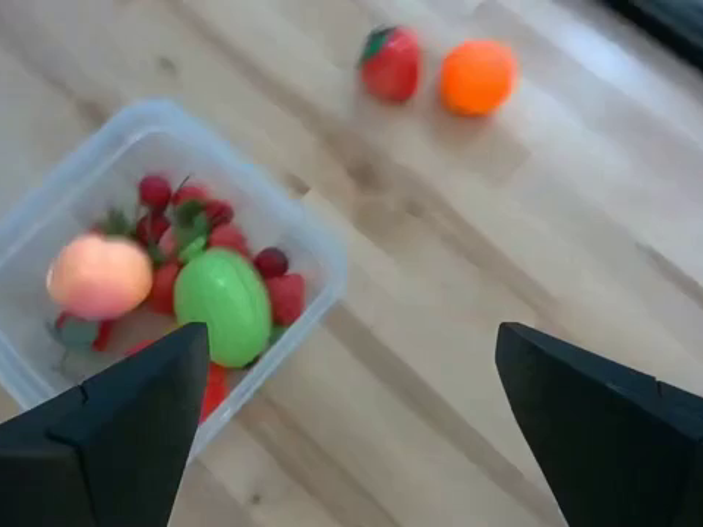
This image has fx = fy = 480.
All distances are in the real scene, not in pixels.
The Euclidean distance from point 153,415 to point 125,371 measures 0.9 centimetres.
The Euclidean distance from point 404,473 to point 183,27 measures 36.5 centimetres.
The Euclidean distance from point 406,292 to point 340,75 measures 17.4 centimetres.
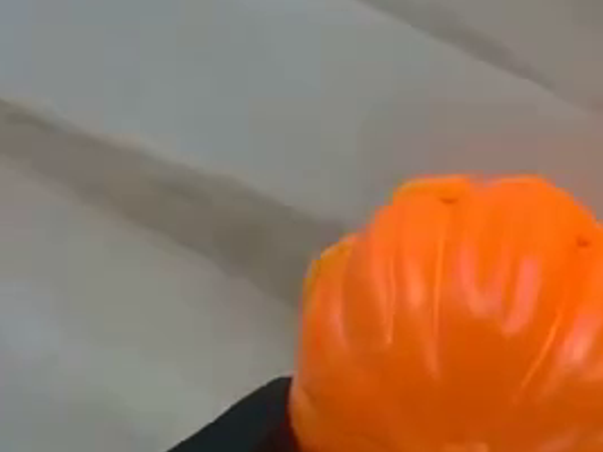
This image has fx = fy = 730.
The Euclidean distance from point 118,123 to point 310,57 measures 4.0 centimetres.
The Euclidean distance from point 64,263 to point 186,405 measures 3.8 centimetres.
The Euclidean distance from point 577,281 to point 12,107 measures 11.6 centimetres.
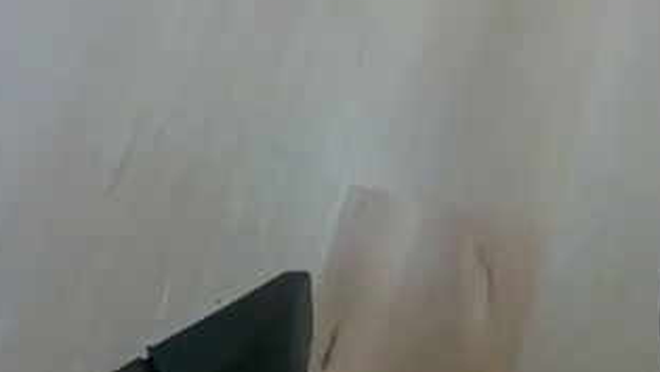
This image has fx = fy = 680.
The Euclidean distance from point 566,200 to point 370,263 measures 4.5 centimetres.
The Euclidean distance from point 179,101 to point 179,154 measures 1.0 centimetres.
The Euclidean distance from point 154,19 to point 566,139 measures 8.7 centimetres.
